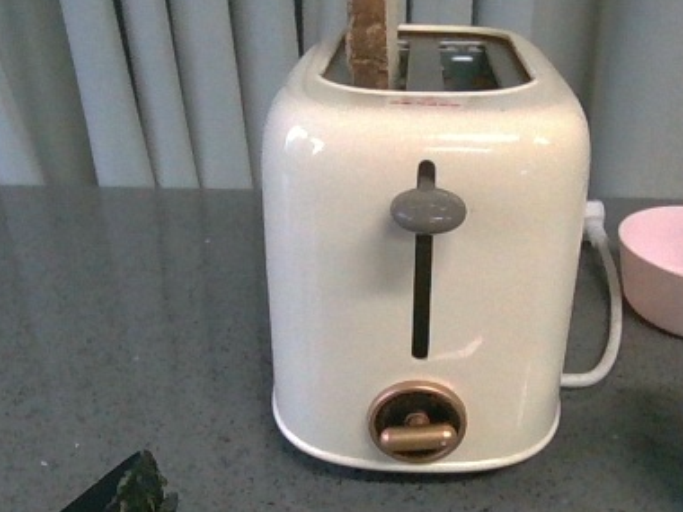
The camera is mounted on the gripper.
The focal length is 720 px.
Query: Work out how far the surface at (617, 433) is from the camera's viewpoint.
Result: ~33.3 cm
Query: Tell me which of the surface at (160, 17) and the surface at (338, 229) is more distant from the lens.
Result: the surface at (160, 17)
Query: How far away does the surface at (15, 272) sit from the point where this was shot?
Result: ~51.0 cm
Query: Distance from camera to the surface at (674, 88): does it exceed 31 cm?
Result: yes
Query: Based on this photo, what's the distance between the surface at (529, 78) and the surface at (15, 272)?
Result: ~37.9 cm
